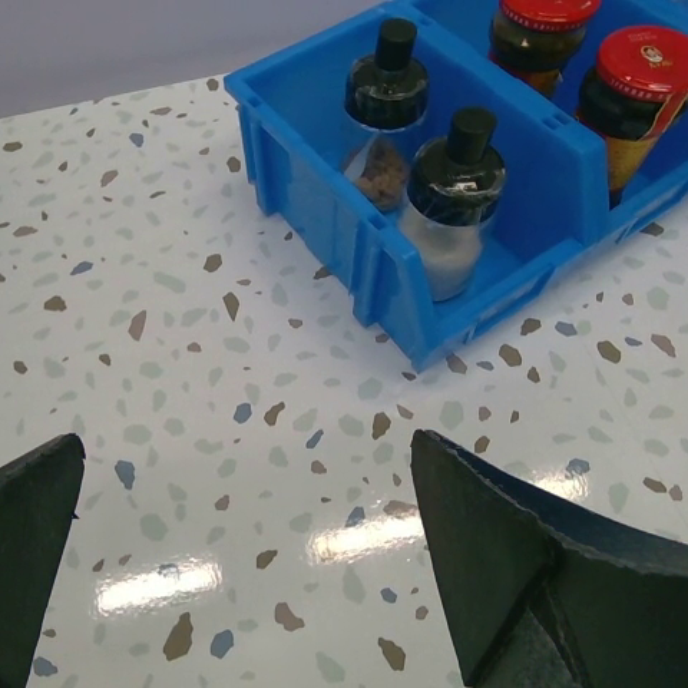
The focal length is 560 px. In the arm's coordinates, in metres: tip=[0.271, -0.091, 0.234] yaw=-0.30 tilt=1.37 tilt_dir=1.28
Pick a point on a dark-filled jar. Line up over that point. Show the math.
Dark-filled jar: pixel (650, 70)
Going straight down, the gripper lands at: (287, 571)
Error right in the picture ≈ 0.233 m
Error up in the picture ≈ 0.262 m
Picture right, in the arm's axes = (cos(yaw), sin(yaw)) = (cos(-0.30), sin(-0.30)) = (0.955, -0.296)
Picture up, in the arm's axes = (-sin(yaw), cos(yaw)) = (0.296, 0.955)
Move = error right × picture right + error up × picture up = 0.233 × (0.955, -0.296) + 0.262 × (0.296, 0.955) = (0.300, 0.181) m
Target = tip + move = (0.271, -0.091) + (0.300, 0.181) = (0.571, 0.090) m
Distance to move = √(0.300² + 0.181²) = 0.350 m
Lined up already (within 0.02 m)? 0.350 ≥ 0.02, so no
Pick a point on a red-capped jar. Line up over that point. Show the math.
Red-capped jar: pixel (535, 35)
Going straight down, the gripper lands at: (287, 571)
Error right in the picture ≈ 0.183 m
Error up in the picture ≈ 0.323 m
Picture right, in the arm's axes = (cos(yaw), sin(yaw)) = (cos(-0.30), sin(-0.30)) = (0.955, -0.296)
Picture up, in the arm's axes = (-sin(yaw), cos(yaw)) = (0.296, 0.955)
Move = error right × picture right + error up × picture up = 0.183 × (0.955, -0.296) + 0.323 × (0.296, 0.955) = (0.270, 0.254) m
Target = tip + move = (0.271, -0.091) + (0.270, 0.254) = (0.541, 0.163) m
Distance to move = √(0.270² + 0.254²) = 0.371 m
Lined up already (within 0.02 m)? 0.371 ≥ 0.02, so no
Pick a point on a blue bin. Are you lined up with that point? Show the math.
Blue bin: pixel (553, 215)
Going straight down, the gripper lands at: (287, 571)
Error right in the picture ≈ 0.192 m
Error up in the picture ≈ 0.219 m
Picture right, in the arm's axes = (cos(yaw), sin(yaw)) = (cos(-0.30), sin(-0.30)) = (0.955, -0.296)
Picture up, in the arm's axes = (-sin(yaw), cos(yaw)) = (0.296, 0.955)
Move = error right × picture right + error up × picture up = 0.192 × (0.955, -0.296) + 0.219 × (0.296, 0.955) = (0.248, 0.152) m
Target = tip + move = (0.271, -0.091) + (0.248, 0.152) = (0.519, 0.061) m
Distance to move = √(0.248² + 0.152²) = 0.291 m
Lined up (within 0.02 m)? 0.291 ≥ 0.02, so no
